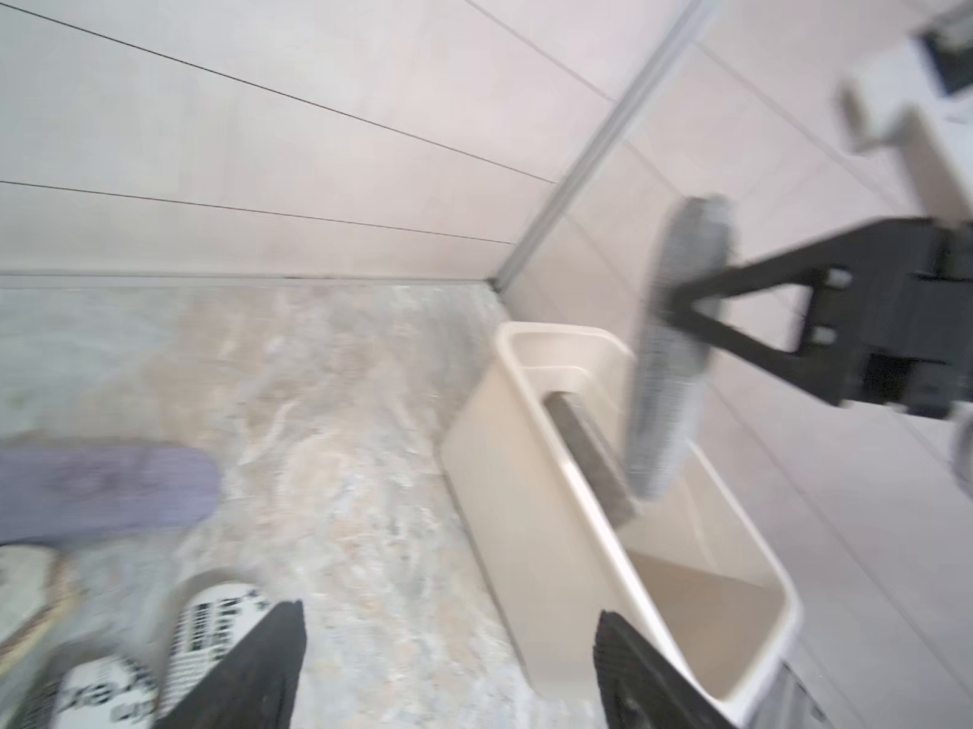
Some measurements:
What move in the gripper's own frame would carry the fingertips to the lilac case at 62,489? left by 0.253 m / down by 0.088 m / forward by 0.144 m
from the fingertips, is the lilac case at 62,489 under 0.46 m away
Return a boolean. true
